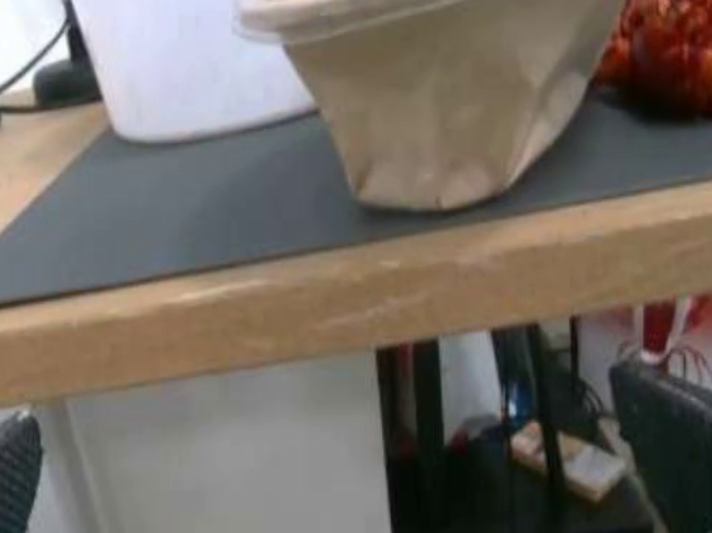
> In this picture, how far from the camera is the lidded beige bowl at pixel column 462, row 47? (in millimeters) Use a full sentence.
The lidded beige bowl at pixel column 462, row 47 lies at roughly 207 mm from the camera.
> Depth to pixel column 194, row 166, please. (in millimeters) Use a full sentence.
The estimated depth of pixel column 194, row 166 from the camera is 364 mm.
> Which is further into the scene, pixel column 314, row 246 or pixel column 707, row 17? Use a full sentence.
Comparing pixel column 707, row 17 and pixel column 314, row 246, the more distant object is pixel column 707, row 17.
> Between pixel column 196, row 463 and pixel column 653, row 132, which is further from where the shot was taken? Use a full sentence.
Of pixel column 653, row 132 and pixel column 196, row 463, the more distant from the viewpoint is pixel column 196, row 463.
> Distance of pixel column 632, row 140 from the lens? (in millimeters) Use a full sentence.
Pixel column 632, row 140 appears at a camera distance of 281 mm.
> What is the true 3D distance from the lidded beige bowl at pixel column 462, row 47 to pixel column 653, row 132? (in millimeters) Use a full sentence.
The distance from the lidded beige bowl at pixel column 462, row 47 to pixel column 653, row 132 is 114 mm.
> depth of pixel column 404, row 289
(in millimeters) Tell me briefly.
The depth of pixel column 404, row 289 is 226 mm.
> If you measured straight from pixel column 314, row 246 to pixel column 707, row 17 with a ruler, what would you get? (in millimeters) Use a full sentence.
A string stretched from pixel column 314, row 246 to pixel column 707, row 17 would measure 173 mm.
